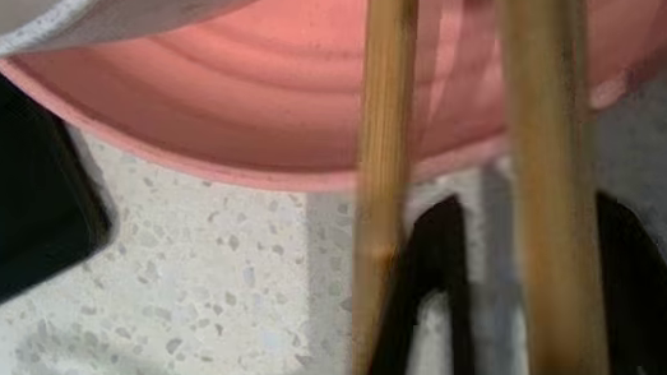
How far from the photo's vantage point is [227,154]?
0.495 ft

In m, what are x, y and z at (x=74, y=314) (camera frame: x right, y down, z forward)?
(-0.066, 0.033, 0.222)

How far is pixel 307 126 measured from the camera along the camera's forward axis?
15.4 centimetres

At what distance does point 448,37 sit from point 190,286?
0.301 feet

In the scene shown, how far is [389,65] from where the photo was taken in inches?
4.65

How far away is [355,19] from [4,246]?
0.363 ft

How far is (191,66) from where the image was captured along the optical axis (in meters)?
0.17

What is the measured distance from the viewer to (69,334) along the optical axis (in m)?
0.23

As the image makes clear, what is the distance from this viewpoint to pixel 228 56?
168mm

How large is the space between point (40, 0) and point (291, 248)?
6.8cm

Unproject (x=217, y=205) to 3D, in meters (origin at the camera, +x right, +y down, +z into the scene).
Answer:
(-0.026, 0.004, 0.194)

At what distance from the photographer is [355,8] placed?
15.6cm

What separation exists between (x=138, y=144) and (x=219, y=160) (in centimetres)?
1.6

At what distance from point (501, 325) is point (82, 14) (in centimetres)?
9.6

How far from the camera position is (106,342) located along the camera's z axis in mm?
219

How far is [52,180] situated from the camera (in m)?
0.20

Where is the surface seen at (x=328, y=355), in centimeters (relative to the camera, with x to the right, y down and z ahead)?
(-0.1, 3.8, 18.8)
